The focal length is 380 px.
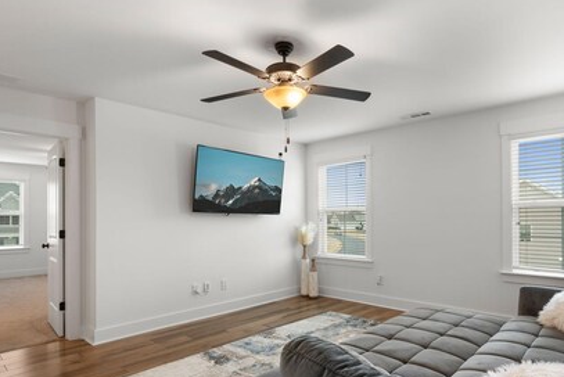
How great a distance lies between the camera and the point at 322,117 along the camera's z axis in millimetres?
4563

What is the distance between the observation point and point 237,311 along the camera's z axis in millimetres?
4925

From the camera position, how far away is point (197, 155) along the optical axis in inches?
178

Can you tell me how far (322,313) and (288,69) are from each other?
3234mm

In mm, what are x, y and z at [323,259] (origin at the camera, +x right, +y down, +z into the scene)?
(678, 1131, 5771)

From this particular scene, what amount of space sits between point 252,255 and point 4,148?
16.3 ft

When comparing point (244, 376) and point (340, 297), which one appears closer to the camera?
point (244, 376)

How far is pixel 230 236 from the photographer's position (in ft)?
16.7

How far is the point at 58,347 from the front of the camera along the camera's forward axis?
3.79 m

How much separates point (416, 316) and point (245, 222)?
10.1 feet

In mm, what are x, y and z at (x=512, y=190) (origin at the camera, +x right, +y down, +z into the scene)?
(2509, 26, 3841)

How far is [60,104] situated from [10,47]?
1.20 meters

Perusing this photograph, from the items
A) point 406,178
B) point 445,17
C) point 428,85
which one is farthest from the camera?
point 406,178

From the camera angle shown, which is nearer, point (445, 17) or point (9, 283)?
point (445, 17)

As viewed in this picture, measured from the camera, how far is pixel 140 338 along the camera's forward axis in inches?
155

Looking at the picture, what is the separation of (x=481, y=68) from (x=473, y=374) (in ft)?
8.12

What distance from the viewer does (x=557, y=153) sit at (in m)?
3.60

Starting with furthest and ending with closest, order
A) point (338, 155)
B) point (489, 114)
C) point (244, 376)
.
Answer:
1. point (338, 155)
2. point (489, 114)
3. point (244, 376)

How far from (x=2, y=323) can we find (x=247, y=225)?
3.08 metres

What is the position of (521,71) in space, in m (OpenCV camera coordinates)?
(2.04, -0.98, 3.05)

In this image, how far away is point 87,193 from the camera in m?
4.13

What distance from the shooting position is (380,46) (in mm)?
2719

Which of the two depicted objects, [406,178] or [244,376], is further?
[406,178]
